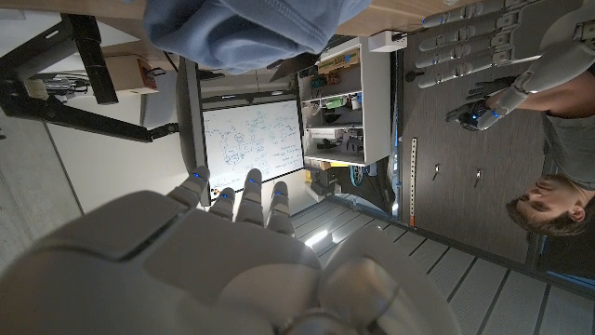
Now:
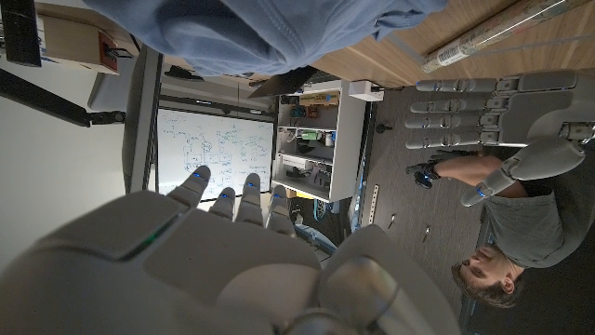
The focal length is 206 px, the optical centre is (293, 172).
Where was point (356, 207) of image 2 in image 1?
[395, 166]
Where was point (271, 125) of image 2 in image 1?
[294, 102]
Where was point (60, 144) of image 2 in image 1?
[126, 163]
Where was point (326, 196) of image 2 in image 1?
[361, 161]
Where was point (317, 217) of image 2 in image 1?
[355, 183]
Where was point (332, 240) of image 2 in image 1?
[374, 203]
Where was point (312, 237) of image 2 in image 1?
[353, 203]
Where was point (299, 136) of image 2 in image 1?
[324, 106]
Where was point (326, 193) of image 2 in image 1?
[361, 157]
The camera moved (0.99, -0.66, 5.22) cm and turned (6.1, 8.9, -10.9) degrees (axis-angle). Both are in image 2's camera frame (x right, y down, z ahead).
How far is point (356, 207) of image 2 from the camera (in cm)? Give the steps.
In image 1: (395, 166)
Lens distortion: small
With the camera's turn undone = (395, 166) rotated by (-6.1, -8.9, 10.9) degrees = (356, 203)
Shift in y = 203 − 207 = -4 px, too small to triangulate
Estimated depth ≈ 209.6 cm
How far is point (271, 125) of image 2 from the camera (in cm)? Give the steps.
In image 1: (294, 102)
Lens distortion: small
With the camera's turn undone = (294, 102) rotated by (-6.1, -8.9, 10.9) degrees = (273, 124)
Shift in x = 273 − 271 = 2 px, too small to triangulate
Estimated depth ≈ 222.6 cm
